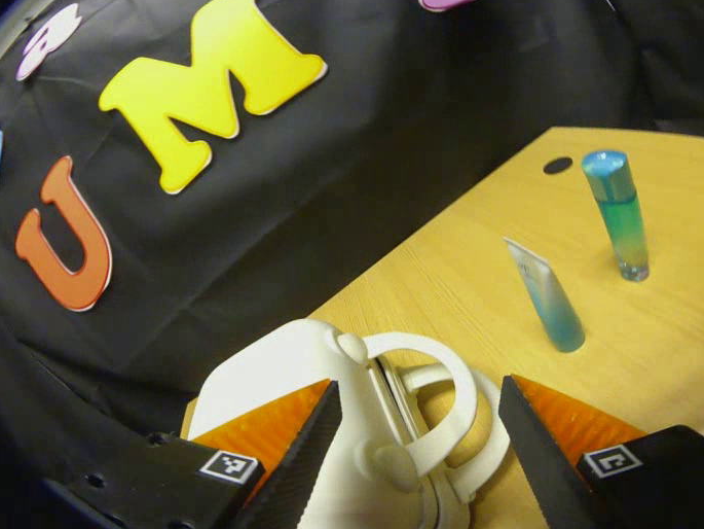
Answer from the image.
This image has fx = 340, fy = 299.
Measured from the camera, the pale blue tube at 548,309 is 0.185m away.
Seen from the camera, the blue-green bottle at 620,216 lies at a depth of 0.168m.
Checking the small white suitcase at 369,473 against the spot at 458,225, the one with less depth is the small white suitcase at 369,473.
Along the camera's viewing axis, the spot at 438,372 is 0.247m out.
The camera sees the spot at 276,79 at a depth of 0.415m.
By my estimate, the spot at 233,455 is 0.079m from the camera.
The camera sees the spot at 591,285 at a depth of 0.251m.
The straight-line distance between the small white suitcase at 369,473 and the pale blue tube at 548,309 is 0.160m.
